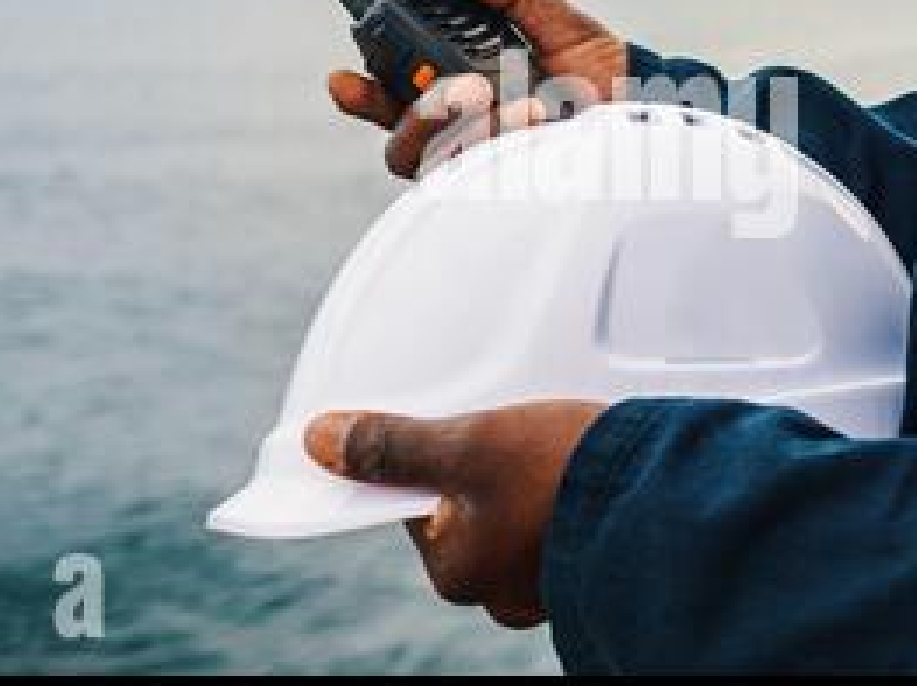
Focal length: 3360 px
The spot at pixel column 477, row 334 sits 1.30 m from the camera.
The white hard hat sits 1.29 m from the camera.
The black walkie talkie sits 1.45 m from the camera.
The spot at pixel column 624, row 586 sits 1.11 m from the camera.
